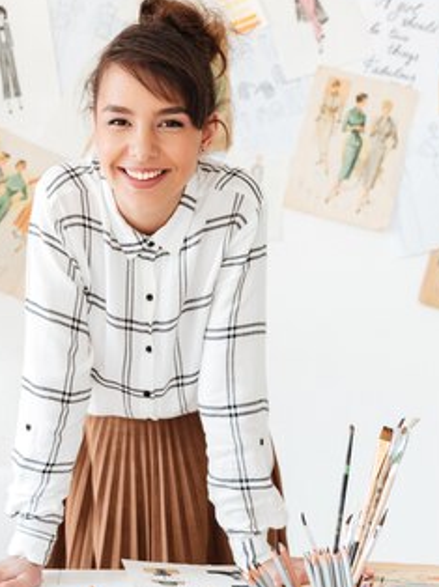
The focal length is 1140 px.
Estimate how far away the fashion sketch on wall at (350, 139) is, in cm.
248.2
